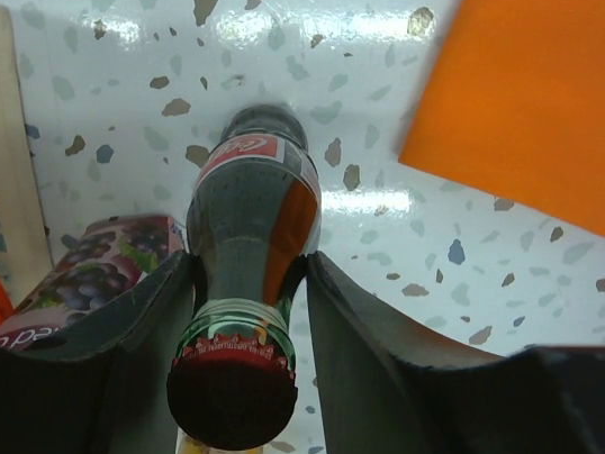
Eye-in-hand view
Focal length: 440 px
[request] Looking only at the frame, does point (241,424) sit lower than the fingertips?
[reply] yes
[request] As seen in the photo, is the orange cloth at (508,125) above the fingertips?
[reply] yes
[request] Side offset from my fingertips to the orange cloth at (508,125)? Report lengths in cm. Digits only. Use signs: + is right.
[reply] +16
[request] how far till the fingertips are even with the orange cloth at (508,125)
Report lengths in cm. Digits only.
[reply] 14
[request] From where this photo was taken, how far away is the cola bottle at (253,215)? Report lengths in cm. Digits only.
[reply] 15
